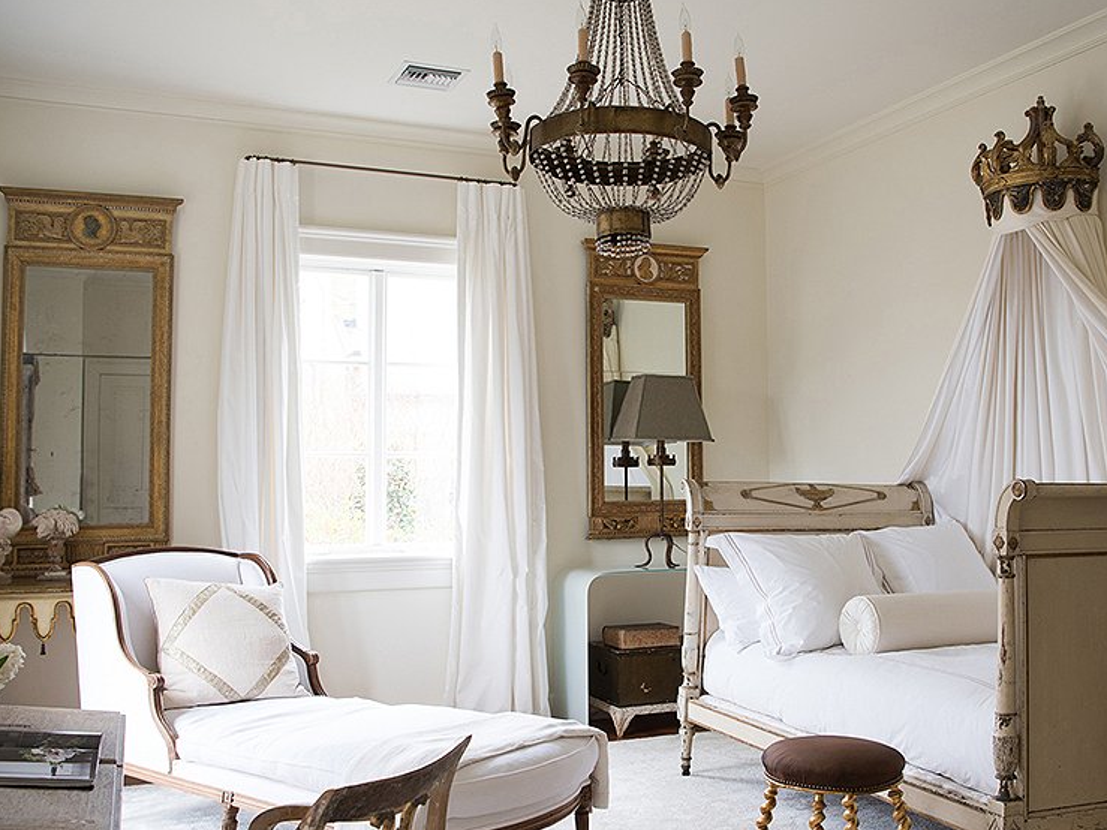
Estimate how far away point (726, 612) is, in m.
4.516
